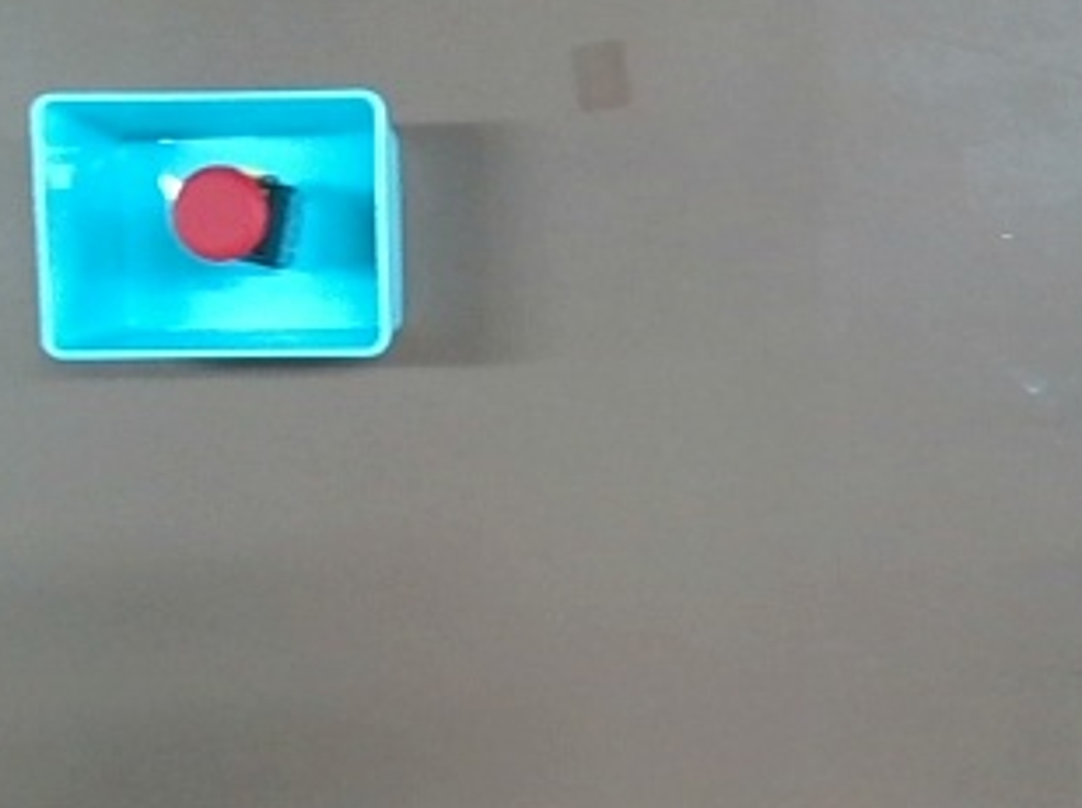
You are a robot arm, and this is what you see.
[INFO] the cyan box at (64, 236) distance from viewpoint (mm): 568
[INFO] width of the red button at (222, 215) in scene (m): 0.04
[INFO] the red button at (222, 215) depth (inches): 21
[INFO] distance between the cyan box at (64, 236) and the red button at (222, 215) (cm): 8
